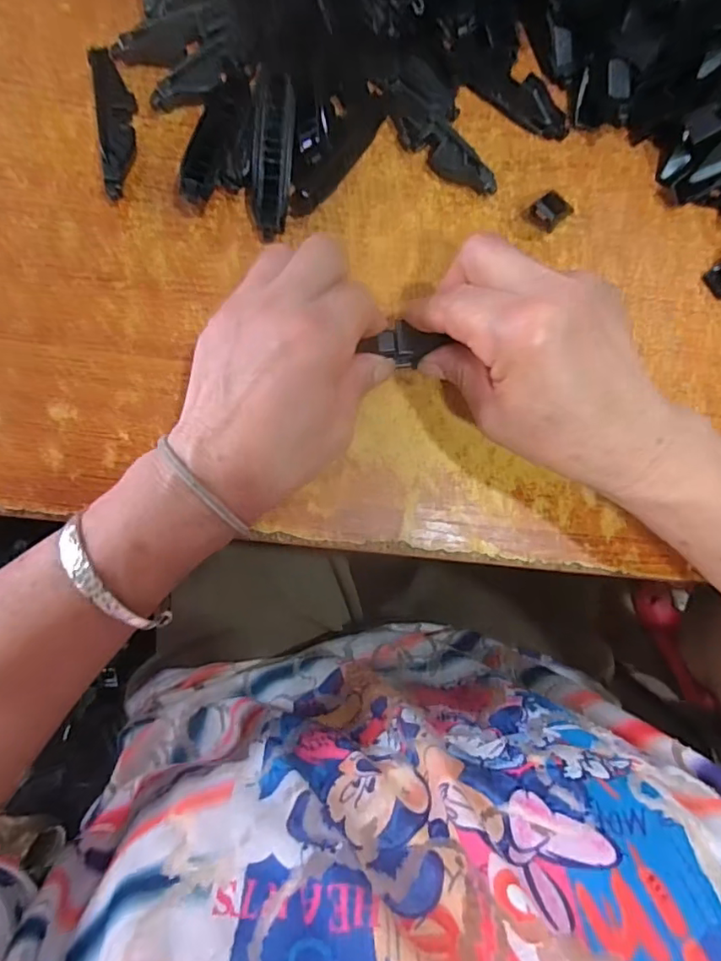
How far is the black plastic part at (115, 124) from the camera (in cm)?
29.9
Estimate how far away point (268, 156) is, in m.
0.292
